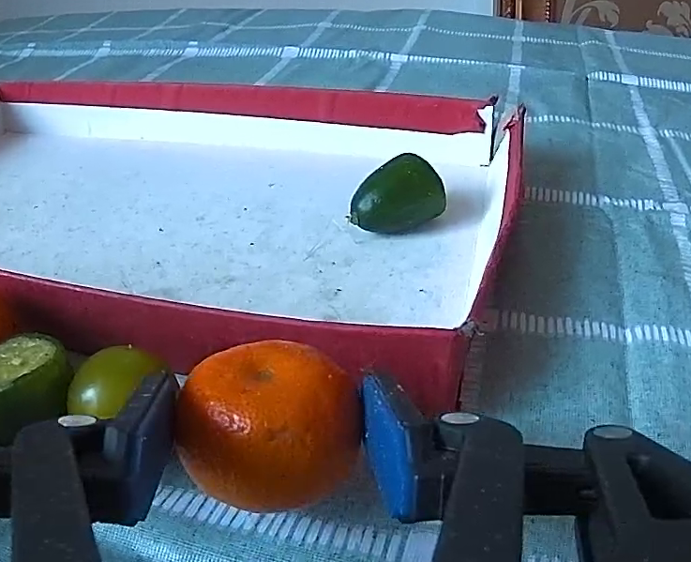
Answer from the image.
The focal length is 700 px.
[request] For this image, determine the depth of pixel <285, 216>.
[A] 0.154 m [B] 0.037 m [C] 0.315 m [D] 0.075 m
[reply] [C] 0.315 m
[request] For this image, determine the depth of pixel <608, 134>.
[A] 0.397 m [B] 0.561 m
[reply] [A] 0.397 m
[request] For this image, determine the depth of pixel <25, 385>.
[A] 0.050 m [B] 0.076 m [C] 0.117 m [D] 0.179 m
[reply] [D] 0.179 m
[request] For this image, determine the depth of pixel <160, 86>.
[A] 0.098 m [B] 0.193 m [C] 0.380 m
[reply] [C] 0.380 m
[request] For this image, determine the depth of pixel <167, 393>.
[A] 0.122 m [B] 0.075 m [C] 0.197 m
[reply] [A] 0.122 m
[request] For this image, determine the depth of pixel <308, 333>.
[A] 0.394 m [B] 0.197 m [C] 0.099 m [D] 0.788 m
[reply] [B] 0.197 m
